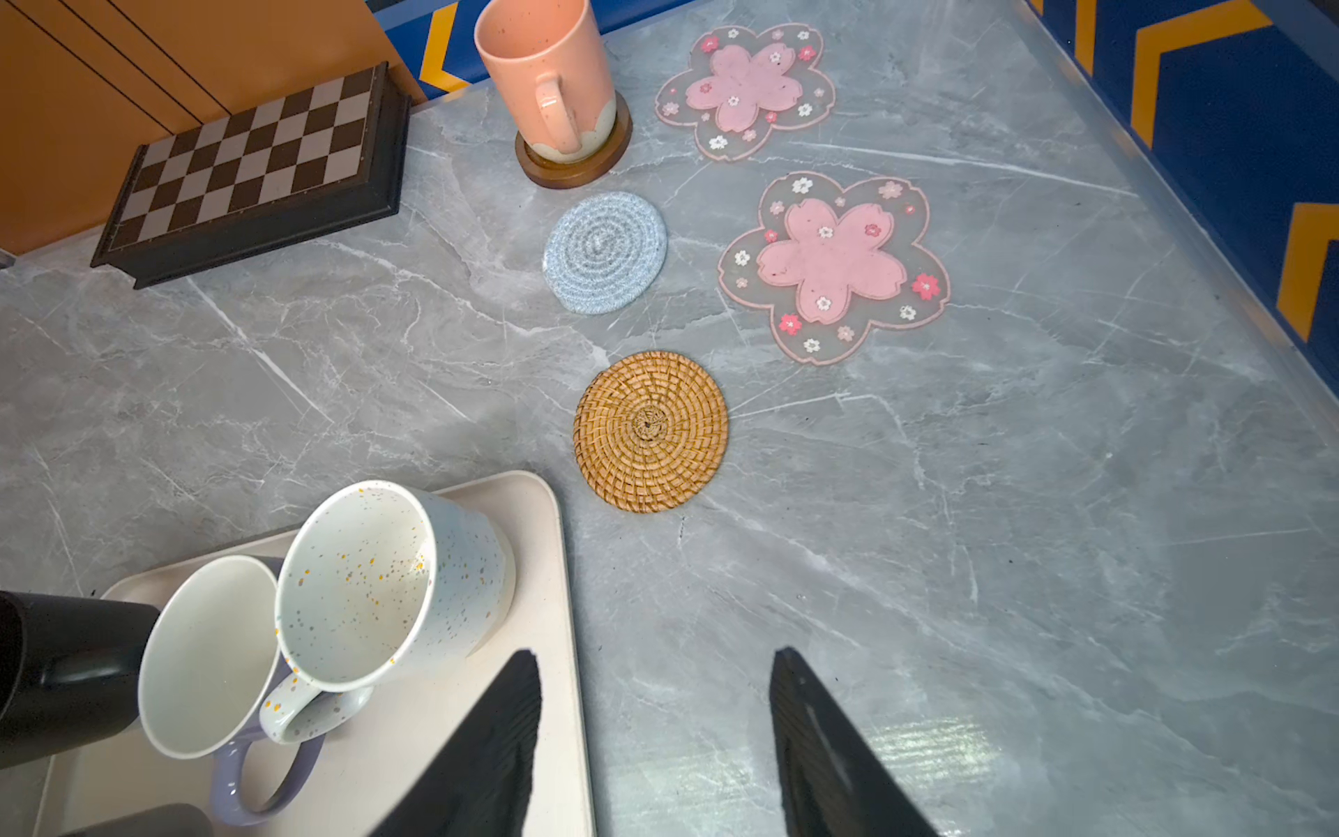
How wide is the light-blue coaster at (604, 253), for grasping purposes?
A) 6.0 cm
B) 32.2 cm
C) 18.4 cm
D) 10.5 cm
D) 10.5 cm
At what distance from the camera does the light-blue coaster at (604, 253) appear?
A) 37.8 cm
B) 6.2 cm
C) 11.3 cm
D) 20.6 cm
A) 37.8 cm
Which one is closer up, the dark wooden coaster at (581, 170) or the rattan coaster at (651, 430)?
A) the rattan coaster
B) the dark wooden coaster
A) the rattan coaster
